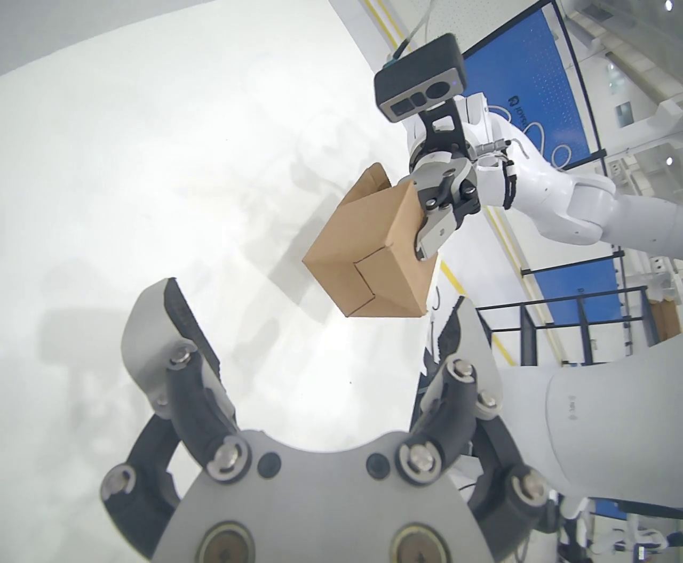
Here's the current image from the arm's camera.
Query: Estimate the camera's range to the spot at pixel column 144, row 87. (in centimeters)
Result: 21.8 centimeters.
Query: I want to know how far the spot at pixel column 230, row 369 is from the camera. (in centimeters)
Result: 23.2 centimeters.
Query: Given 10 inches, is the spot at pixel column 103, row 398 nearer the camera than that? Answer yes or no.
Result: Yes.
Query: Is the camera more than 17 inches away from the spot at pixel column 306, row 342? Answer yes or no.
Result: No.
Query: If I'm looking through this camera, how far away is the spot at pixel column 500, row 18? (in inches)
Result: 71.9 inches.
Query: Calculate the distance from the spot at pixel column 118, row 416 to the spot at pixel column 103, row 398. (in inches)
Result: 0.6 inches.
